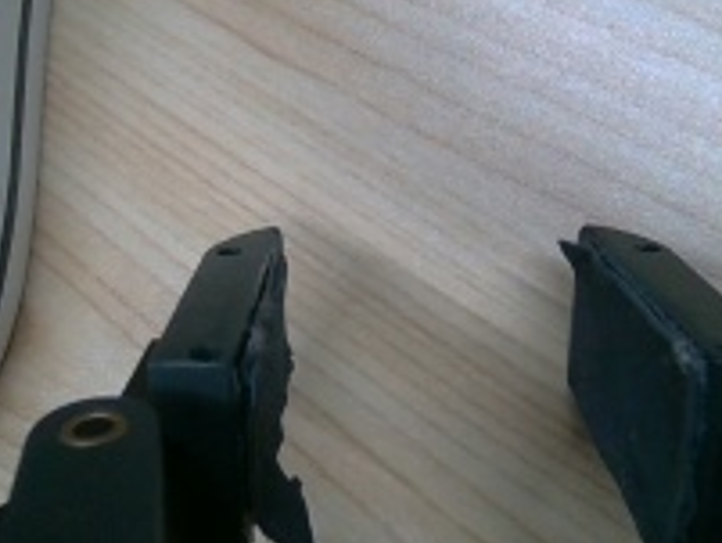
Checking: how far is pixel [44, 109] from my camera right now?
[A] 7.6 inches
[B] 4.8 inches
=> [B] 4.8 inches
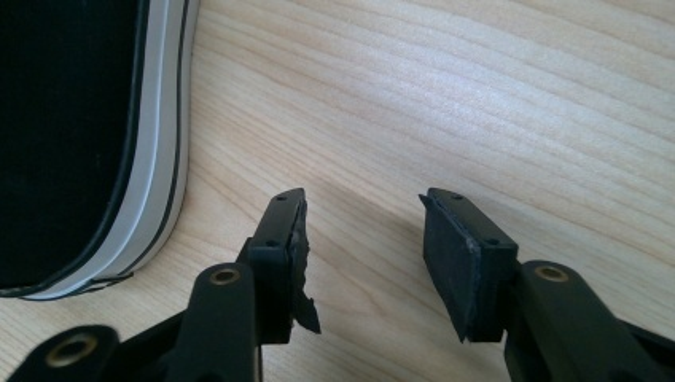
Checking: how far is pixel [586, 123] from my camera right now?
[A] 2.2 inches
[B] 4.6 inches
=> [B] 4.6 inches
